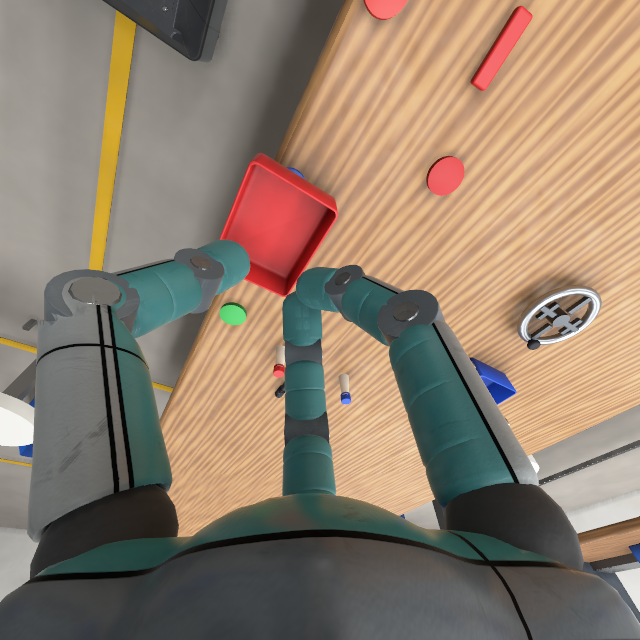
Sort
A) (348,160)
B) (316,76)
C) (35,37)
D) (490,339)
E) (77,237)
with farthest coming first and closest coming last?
1. (77,237)
2. (35,37)
3. (490,339)
4. (348,160)
5. (316,76)

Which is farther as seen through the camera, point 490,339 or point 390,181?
point 490,339

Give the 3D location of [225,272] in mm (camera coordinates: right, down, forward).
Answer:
(-34, -17, 104)

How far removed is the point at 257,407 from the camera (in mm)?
674

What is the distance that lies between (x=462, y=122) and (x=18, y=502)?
4.639 m

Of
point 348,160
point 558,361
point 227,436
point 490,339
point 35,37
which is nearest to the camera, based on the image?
point 348,160

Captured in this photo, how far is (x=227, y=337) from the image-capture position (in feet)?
1.743

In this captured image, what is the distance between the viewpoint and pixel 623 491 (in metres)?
3.108

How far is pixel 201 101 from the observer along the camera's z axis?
2.998 feet

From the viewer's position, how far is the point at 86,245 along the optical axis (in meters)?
1.209

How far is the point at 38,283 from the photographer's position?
4.329ft

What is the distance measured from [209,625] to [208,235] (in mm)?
1310

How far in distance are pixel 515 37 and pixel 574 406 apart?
0.772m

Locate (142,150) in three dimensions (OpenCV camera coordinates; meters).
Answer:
(-0.613, -0.585, 0.995)

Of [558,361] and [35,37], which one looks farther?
[35,37]

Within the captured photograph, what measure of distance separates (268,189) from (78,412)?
1.170 feet

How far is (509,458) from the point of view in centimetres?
4.9

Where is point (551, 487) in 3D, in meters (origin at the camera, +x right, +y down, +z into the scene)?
(2.403, 1.738, 2.992)

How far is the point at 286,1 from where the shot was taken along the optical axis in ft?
2.564

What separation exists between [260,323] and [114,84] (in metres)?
0.961

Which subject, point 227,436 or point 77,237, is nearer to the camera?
point 227,436

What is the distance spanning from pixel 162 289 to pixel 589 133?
0.491 meters

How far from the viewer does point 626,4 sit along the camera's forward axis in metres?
0.273
